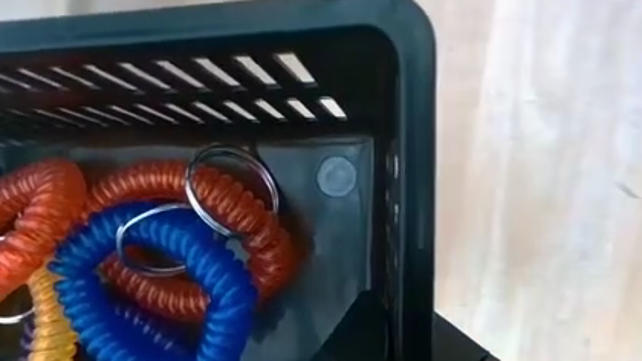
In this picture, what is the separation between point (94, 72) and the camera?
0.360 ft

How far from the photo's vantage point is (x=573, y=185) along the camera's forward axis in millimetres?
259

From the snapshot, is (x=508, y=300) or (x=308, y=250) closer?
(x=308, y=250)

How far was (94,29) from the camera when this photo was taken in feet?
0.30

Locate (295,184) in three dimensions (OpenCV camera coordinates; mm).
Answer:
(-8, 2, 172)

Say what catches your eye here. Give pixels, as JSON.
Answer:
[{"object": "black mesh basket", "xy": [402, 172]}]

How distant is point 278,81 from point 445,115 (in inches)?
7.28

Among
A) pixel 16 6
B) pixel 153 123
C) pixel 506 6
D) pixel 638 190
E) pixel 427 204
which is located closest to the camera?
pixel 427 204

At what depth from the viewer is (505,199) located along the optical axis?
0.884ft

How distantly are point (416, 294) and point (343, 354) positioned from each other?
1.5cm

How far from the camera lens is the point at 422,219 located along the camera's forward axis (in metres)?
0.07

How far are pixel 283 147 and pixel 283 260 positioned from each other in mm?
42

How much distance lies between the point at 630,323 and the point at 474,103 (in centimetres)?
14.4

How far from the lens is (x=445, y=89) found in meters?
0.28

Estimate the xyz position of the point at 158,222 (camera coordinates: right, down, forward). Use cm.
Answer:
(-4.7, 1.2, 14.4)

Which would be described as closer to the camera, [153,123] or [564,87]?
[153,123]

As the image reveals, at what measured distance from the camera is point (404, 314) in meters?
0.08

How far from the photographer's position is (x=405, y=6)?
76mm
